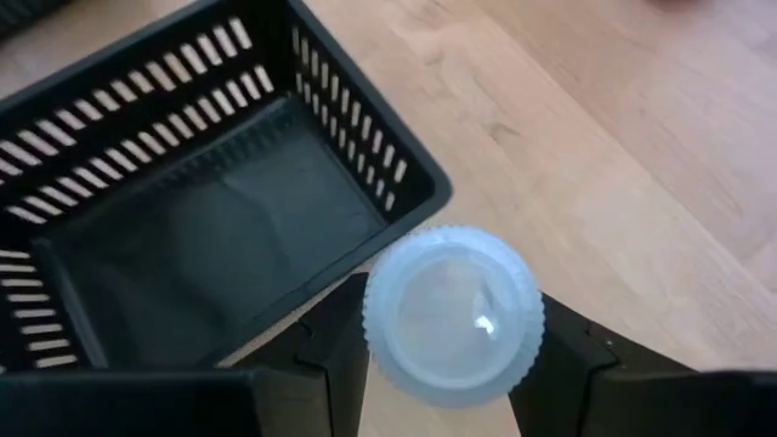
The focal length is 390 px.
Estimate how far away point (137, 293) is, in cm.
16.1
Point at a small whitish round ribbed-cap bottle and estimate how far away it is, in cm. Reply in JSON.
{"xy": [453, 317], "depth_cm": 6.4}
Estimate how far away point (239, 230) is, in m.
0.169
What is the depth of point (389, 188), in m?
0.151
